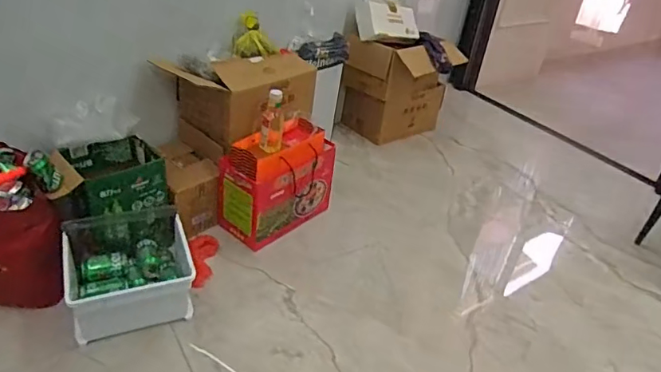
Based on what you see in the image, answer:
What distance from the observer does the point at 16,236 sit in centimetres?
121.9

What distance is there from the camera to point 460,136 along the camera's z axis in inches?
101.88

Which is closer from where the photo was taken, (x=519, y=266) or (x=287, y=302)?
(x=287, y=302)

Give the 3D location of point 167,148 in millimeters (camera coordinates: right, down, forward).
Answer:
(-572, -130, 1707)

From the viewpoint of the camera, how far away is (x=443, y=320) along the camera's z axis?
1515 millimetres

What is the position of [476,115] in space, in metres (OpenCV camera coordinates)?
(0.742, -0.362, 2.563)

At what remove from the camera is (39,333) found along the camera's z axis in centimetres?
126.0

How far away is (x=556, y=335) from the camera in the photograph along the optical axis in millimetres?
1513

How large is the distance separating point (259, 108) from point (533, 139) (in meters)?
1.517

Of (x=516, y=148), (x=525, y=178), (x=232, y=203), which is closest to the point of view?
(x=232, y=203)

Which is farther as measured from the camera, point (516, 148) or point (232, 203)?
point (516, 148)

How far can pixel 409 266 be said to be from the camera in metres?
1.681

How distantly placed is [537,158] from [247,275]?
156.8 centimetres

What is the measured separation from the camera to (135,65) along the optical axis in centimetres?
146.3

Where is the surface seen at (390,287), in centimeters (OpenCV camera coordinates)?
(18.6, 31.7, 158.1)

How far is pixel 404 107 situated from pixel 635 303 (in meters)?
1.192

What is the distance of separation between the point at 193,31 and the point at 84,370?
1.088m

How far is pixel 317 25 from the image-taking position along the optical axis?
208.0 cm

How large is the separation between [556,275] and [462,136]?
1.040 meters

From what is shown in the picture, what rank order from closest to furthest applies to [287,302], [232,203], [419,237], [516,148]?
[287,302] < [232,203] < [419,237] < [516,148]

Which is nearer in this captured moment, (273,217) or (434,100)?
(273,217)

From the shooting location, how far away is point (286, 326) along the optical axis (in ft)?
4.595

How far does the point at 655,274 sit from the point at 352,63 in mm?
1406
